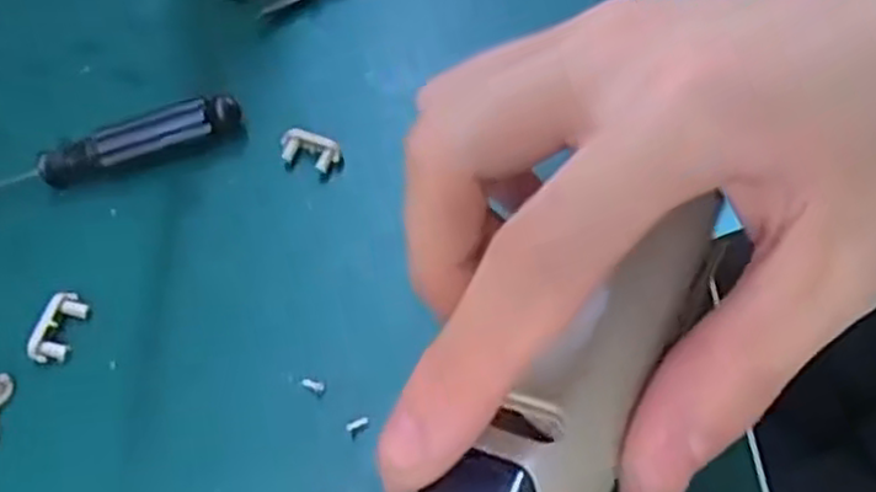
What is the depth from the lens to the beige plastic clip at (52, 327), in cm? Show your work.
Opposite edges: (76, 293), (38, 364)
Physical span across the view ≈ 2.2 cm
Span in pixels = √((76 - 38)² + (364 - 293)²) = 81 px
Focal length ≈ 840 px
Distance = focal length × physical span / span in pixels = 840 × 2.2 / 81 = 22.8 cm
